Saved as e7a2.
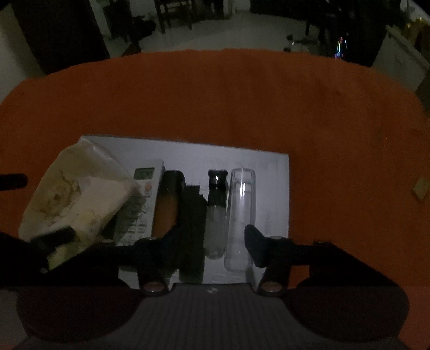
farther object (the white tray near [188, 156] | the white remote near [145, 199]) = the white tray
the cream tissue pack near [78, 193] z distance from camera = 192 mm
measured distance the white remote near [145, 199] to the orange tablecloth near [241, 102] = 253 mm
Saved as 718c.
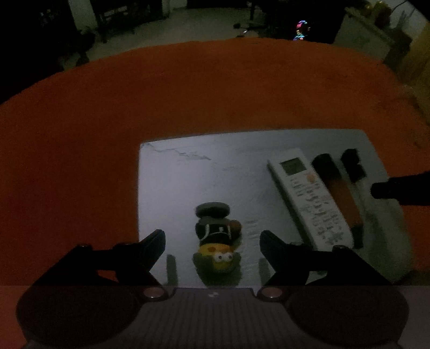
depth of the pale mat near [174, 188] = 212 mm
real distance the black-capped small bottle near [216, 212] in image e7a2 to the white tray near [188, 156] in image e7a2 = 89 mm
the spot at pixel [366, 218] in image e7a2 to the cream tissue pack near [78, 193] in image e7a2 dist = 385 mm
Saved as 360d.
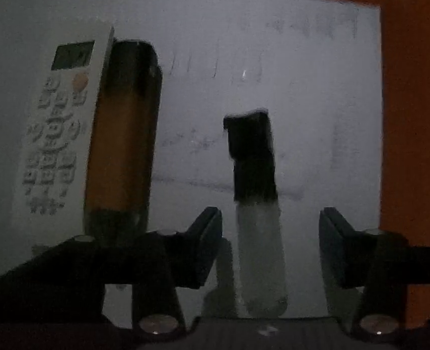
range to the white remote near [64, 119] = 191 mm
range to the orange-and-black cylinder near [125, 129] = 183 mm
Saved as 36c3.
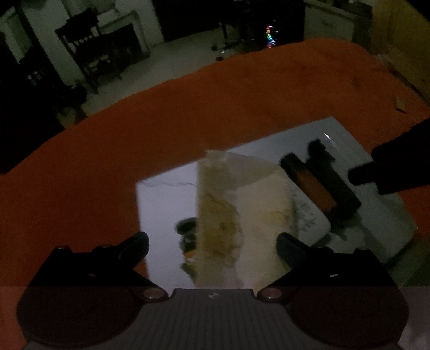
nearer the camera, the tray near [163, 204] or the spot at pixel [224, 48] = the tray near [163, 204]
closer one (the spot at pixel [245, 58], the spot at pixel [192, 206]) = the spot at pixel [192, 206]
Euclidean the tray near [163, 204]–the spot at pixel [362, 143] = 366 mm
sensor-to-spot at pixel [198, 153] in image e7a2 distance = 267 mm
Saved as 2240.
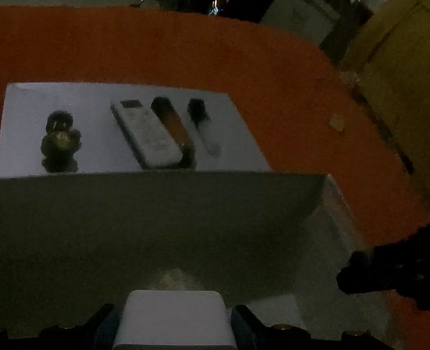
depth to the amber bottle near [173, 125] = 414 mm
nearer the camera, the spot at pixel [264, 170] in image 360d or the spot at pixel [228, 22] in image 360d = the spot at pixel [264, 170] in image 360d
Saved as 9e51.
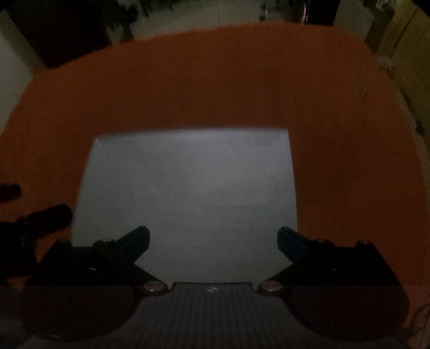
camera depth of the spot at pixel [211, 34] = 644 mm
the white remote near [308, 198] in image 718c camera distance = 192 mm
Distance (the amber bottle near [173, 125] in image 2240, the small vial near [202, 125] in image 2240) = 60 mm
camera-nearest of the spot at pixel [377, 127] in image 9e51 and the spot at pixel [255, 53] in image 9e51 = the spot at pixel [377, 127] in image 9e51
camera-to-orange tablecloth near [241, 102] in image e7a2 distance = 357 mm
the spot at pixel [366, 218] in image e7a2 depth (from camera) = 231 mm
